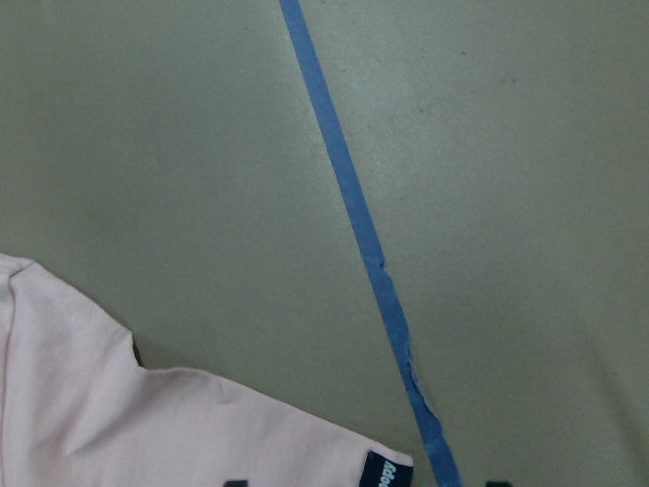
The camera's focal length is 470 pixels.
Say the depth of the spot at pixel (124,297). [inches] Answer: 9.1 in
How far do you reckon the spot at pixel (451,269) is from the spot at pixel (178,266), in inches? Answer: 5.2 in
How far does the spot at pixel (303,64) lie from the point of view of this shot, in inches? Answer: 9.8 in
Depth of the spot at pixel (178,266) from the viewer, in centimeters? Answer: 23.2 cm
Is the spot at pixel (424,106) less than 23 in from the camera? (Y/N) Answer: Y
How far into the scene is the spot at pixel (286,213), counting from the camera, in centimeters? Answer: 23.2 cm
